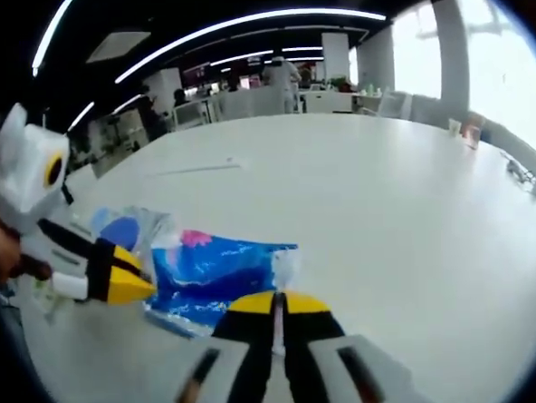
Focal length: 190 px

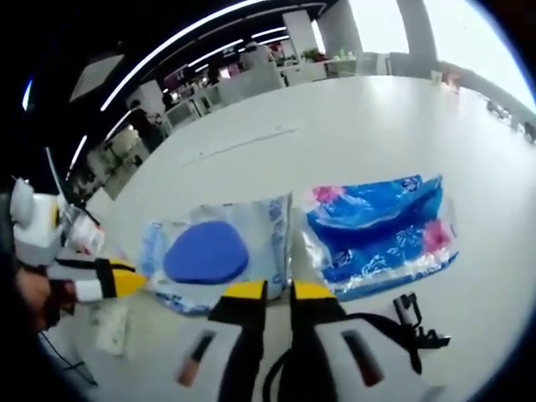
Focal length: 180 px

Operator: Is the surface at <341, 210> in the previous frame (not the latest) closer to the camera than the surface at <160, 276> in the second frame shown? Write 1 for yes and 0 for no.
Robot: 0
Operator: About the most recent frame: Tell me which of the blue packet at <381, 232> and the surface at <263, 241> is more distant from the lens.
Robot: surface at <263, 241>
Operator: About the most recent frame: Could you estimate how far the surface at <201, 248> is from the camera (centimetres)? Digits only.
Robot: 17.7
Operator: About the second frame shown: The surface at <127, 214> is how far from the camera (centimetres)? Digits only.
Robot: 34.1
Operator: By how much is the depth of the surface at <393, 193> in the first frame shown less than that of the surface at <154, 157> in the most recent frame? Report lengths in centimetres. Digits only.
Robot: 40.8
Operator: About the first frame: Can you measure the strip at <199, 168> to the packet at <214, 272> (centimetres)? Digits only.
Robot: 30.1
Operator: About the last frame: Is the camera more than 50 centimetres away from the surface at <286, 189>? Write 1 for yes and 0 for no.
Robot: 0
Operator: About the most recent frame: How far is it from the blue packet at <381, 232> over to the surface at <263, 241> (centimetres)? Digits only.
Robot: 10.5
